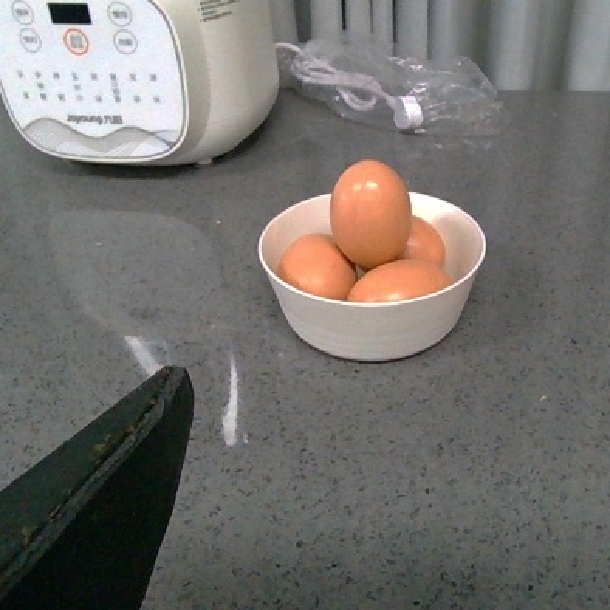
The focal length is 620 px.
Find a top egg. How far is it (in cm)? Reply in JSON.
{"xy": [370, 198], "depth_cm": 30.2}
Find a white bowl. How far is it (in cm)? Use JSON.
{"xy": [370, 332], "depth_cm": 28.8}
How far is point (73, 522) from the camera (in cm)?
7.0
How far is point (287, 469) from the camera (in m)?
0.253
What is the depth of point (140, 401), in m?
0.088
